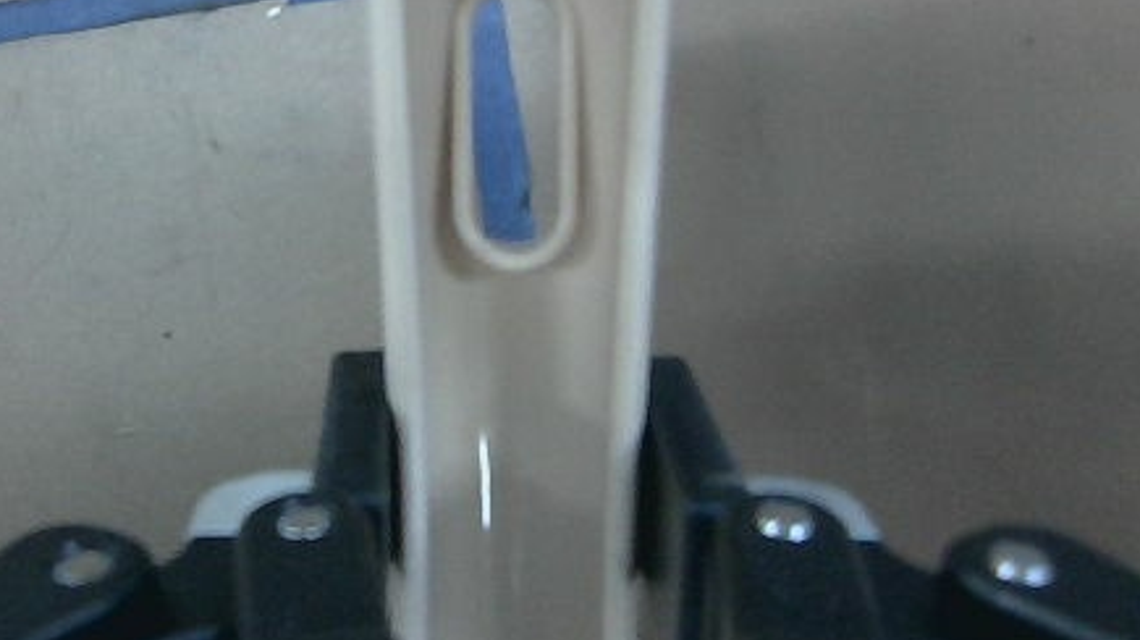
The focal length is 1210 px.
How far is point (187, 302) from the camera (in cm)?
24.7
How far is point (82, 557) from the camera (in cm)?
10.2
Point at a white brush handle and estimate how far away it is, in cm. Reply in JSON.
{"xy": [520, 344], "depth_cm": 15.6}
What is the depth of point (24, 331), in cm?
25.6
